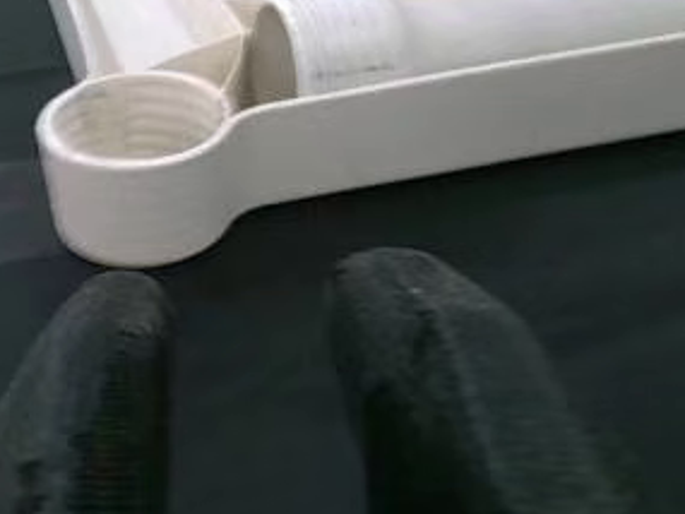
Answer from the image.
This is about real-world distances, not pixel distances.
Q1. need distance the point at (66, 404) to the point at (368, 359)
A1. About 24 mm.

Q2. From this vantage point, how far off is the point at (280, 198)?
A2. 299 mm.

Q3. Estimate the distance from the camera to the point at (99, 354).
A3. Its depth is about 78 mm.

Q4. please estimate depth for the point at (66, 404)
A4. The point at (66, 404) sits about 72 mm away.

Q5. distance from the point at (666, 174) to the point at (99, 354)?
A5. roughly 281 mm

